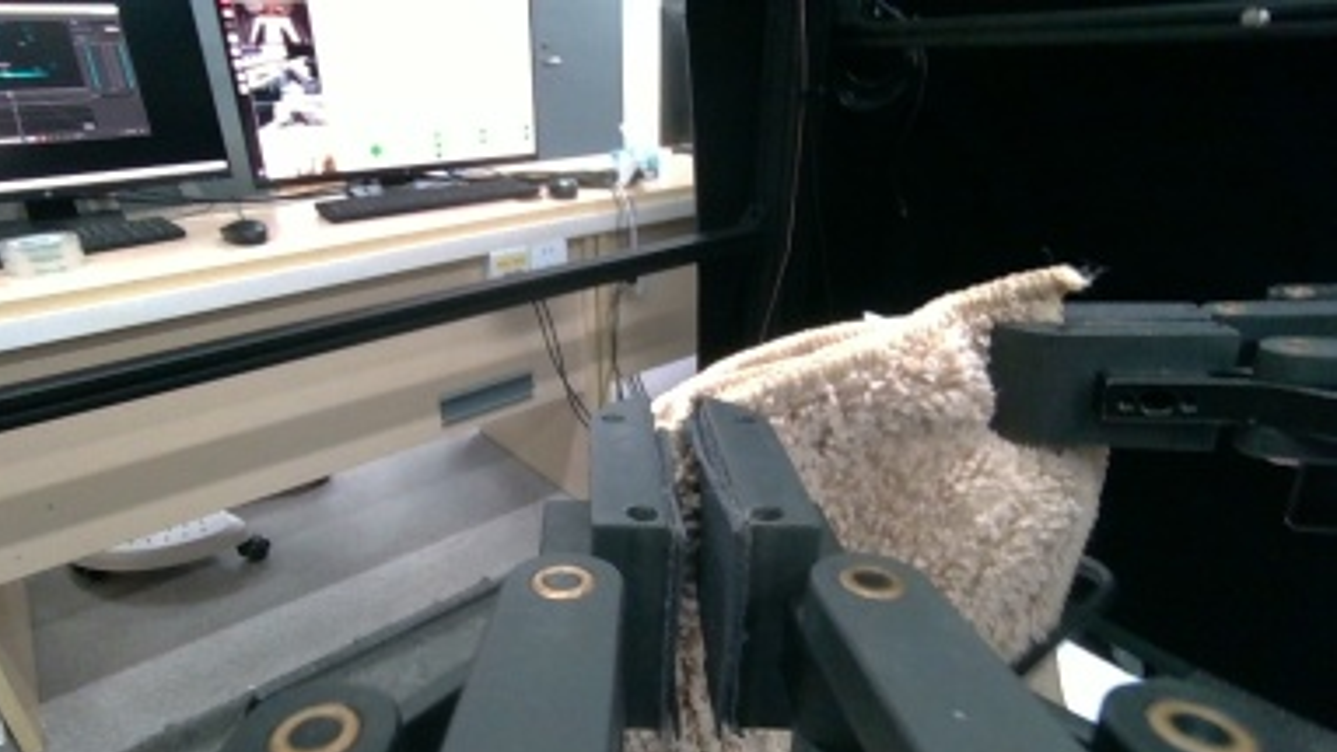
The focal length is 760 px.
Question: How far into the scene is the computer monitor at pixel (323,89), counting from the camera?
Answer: 1.454 meters

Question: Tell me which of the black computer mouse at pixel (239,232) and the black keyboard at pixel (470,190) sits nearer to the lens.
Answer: the black computer mouse

